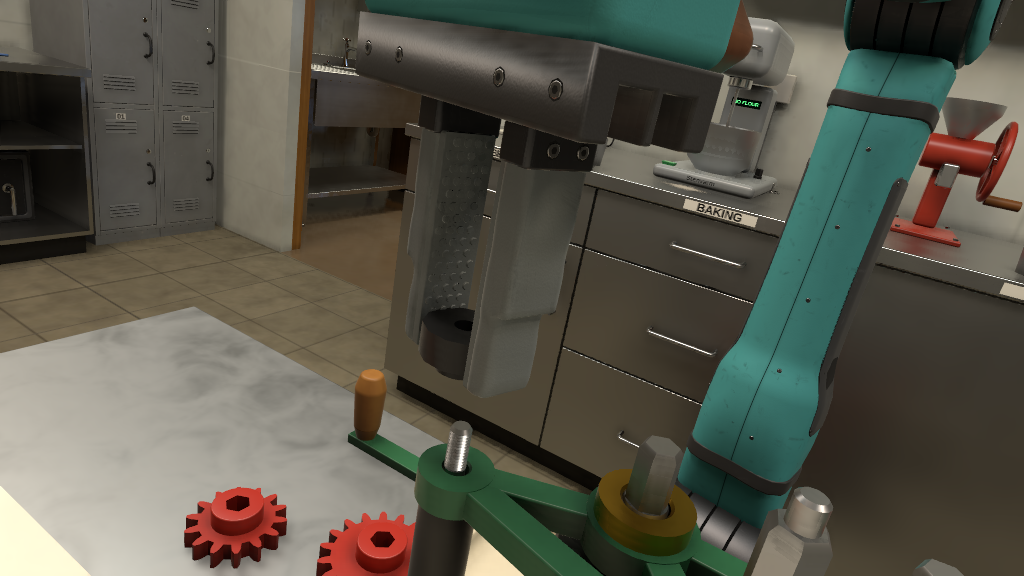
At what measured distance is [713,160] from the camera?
1.529 m

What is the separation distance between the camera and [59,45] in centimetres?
260.7

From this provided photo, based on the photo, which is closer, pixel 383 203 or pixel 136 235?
pixel 136 235

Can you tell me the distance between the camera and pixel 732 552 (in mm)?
596

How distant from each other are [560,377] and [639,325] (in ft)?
0.924

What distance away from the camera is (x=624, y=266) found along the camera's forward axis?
1491 mm

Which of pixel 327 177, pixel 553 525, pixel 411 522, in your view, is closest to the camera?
pixel 553 525

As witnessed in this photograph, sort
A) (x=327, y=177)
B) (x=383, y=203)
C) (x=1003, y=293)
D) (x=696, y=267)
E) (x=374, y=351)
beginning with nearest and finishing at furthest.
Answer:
(x=1003, y=293), (x=696, y=267), (x=374, y=351), (x=327, y=177), (x=383, y=203)

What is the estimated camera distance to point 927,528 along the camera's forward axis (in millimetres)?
1263

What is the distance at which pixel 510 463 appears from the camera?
1815 millimetres

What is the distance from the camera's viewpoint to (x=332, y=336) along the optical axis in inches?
93.52

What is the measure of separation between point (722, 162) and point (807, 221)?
102.0 centimetres

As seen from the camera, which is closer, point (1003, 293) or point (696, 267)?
point (1003, 293)

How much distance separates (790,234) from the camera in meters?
0.582

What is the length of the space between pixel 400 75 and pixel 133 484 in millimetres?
393

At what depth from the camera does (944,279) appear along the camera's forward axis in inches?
45.15

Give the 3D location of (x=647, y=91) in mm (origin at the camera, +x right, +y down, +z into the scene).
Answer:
(31, -45, 139)

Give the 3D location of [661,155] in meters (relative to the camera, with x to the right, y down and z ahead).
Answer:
(0.501, -0.444, 2.031)

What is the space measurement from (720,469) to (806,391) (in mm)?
117

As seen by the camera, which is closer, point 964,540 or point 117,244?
point 964,540

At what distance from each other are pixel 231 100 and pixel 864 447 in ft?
10.247

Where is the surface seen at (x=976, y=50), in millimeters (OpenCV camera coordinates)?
(396, -202, 517)

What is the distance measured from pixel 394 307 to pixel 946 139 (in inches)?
60.18
